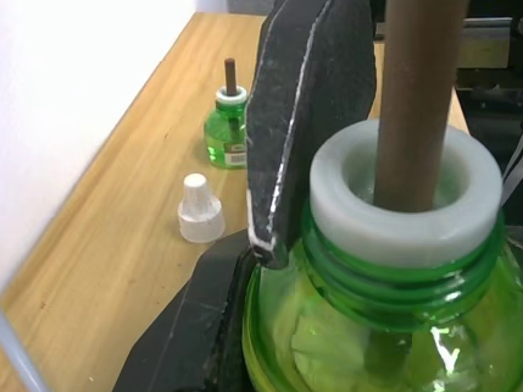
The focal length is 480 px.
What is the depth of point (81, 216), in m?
0.292
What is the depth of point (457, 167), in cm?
6.4
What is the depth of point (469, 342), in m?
0.063
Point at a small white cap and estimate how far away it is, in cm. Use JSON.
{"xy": [200, 213], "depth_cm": 26.4}
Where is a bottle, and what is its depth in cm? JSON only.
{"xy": [395, 347], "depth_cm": 6.4}
